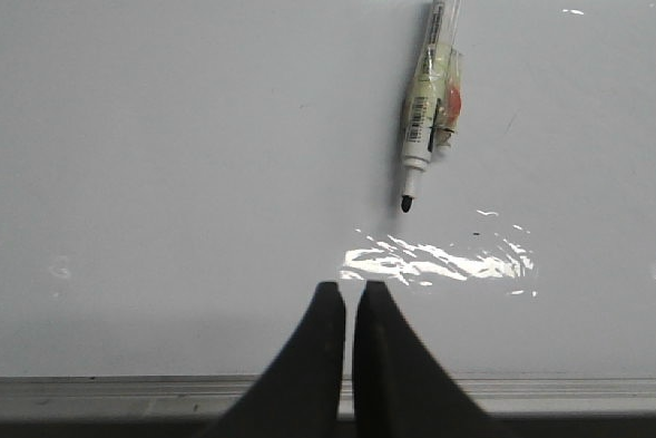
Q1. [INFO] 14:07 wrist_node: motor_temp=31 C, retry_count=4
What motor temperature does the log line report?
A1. 31 C

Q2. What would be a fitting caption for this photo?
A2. Gripper approaching a marker

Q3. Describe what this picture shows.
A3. A marker with a dark tip is seen against a pale, glossy surface, with dark gripper fingers reaching in from the bottom edge.

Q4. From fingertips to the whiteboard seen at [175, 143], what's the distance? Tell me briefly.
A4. About 19.1 centimeters straight-line.

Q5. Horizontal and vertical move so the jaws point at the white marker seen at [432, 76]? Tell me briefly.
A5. Go 4.3 centimeters to the right and 1.7 centimeters up.

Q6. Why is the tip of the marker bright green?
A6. The marker's tip is actually black, not bright green.

